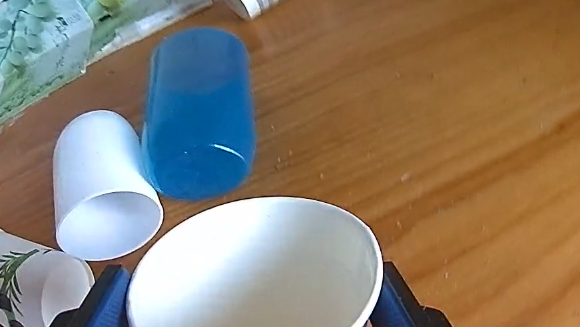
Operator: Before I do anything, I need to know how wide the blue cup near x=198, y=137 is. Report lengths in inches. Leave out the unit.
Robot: 2.5
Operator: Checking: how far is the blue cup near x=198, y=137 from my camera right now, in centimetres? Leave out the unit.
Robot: 21.7
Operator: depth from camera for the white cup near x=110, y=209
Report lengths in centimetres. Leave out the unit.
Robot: 23.1
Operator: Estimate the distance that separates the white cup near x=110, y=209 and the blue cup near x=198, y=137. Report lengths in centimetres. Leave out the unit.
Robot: 7.0
